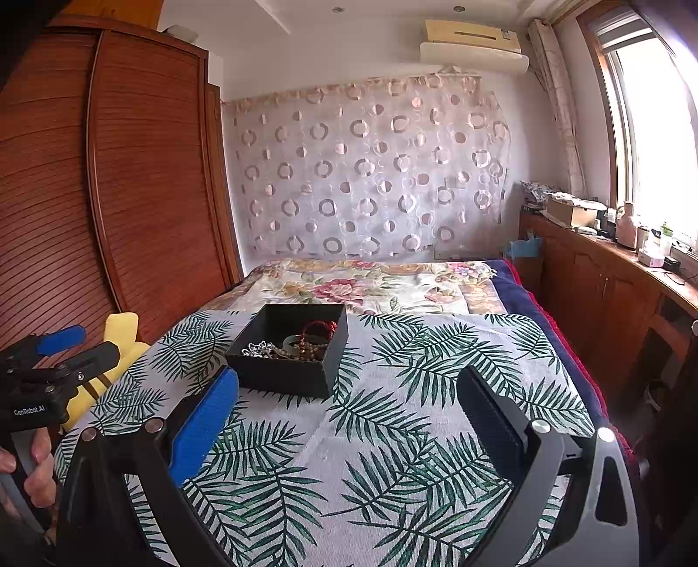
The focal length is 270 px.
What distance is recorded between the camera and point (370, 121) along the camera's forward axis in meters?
1.767

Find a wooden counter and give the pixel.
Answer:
[620, 279]

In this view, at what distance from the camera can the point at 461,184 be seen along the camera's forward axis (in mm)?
1845

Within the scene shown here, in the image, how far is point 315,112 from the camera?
1.793 metres

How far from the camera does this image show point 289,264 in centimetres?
155.4

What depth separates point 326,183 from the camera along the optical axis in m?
2.043

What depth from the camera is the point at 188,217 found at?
3.578ft

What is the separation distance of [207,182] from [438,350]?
137.8cm

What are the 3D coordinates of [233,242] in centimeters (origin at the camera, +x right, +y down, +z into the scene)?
(-105.1, -47.4, 228.0)

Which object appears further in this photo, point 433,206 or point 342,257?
point 342,257

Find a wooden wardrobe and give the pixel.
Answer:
(109, 183)

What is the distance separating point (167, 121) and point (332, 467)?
1382mm

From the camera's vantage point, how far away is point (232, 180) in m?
2.122

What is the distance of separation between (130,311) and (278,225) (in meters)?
1.644

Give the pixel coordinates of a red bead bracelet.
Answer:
[321, 327]

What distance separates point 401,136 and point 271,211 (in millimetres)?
1260

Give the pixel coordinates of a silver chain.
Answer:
(258,349)

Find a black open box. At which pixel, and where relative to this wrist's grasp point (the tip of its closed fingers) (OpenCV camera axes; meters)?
[290, 351], offset (-0.075, 0.039, 0.211)

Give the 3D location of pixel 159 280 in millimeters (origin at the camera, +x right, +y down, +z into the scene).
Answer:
(-795, -60, 936)

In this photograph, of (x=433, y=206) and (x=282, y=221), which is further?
(x=282, y=221)

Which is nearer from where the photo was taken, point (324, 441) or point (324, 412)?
point (324, 441)

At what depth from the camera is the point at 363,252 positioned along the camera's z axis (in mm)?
2245
